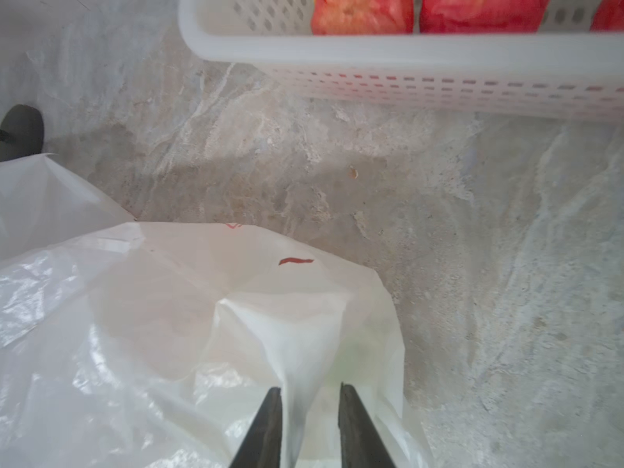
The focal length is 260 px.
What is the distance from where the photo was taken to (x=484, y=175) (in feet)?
0.64

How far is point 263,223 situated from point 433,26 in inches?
7.70

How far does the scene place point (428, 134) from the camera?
21.4 cm

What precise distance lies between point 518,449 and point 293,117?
30.5 centimetres

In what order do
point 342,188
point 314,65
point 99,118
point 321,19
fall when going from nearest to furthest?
point 314,65 < point 321,19 < point 342,188 < point 99,118

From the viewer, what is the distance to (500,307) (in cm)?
18.4

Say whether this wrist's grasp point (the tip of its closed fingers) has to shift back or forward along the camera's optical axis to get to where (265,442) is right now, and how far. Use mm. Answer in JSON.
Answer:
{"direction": "back", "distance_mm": 28}

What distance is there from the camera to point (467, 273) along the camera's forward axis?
0.635ft

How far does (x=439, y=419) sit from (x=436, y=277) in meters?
0.10

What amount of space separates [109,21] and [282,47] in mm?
437

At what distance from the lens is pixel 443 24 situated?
0.16m

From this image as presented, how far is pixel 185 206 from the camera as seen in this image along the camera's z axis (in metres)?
0.31

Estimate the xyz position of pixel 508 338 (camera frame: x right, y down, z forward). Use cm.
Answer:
(13.8, 6.8, 18.1)

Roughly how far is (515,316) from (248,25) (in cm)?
28.5

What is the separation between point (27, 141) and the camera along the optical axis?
17.28 inches

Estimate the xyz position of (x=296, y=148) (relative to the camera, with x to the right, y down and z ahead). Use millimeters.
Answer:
(-15, -79, 261)

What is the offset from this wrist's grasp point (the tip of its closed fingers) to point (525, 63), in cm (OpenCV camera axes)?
(8.3, -11.5, 1.0)

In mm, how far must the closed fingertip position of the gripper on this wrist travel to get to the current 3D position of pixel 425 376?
143

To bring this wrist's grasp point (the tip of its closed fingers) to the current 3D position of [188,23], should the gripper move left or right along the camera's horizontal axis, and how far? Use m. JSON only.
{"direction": "left", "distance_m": 0.083}

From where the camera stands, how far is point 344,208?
0.774 ft

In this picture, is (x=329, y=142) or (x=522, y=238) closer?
(x=522, y=238)

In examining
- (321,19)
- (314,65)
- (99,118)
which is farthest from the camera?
(99,118)

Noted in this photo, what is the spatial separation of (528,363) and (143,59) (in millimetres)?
523

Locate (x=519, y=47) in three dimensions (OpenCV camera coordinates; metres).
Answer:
(0.082, -0.069, 0.105)

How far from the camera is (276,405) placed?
8.0 centimetres

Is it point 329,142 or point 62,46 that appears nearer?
point 329,142

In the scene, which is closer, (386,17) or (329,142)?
(386,17)
